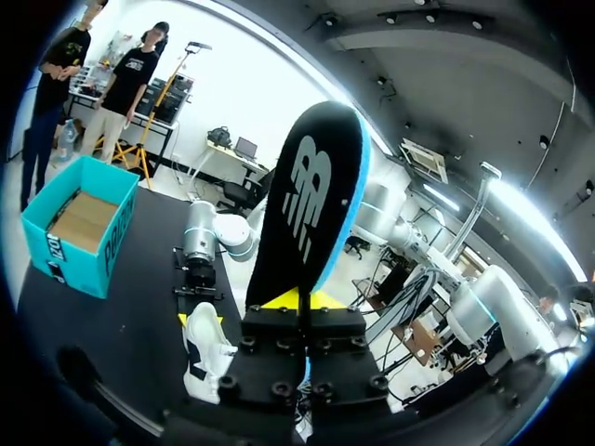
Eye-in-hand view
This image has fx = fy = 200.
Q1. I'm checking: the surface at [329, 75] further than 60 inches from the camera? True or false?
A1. true

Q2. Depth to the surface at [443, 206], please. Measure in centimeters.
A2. ~484.6 centimeters

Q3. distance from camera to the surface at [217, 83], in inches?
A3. ~90.3 inches

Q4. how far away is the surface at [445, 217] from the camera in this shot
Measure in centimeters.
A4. ~478.5 centimeters

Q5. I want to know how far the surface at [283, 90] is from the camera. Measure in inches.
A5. ~112.4 inches

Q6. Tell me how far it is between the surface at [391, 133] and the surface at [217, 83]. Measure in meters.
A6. ~3.984 meters

